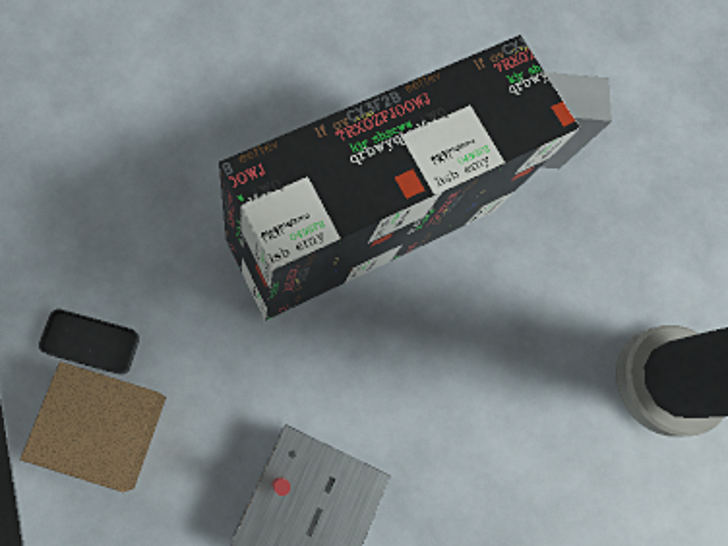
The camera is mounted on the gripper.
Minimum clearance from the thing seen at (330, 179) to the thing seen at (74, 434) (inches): 4
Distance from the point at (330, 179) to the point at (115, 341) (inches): 9
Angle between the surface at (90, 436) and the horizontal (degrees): 0
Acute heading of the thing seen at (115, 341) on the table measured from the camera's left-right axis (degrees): 14
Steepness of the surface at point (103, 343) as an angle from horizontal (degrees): 0
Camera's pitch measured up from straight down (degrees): 17
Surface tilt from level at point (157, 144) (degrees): 0
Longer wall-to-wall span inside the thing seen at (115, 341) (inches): 3
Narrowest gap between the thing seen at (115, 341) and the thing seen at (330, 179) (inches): 4
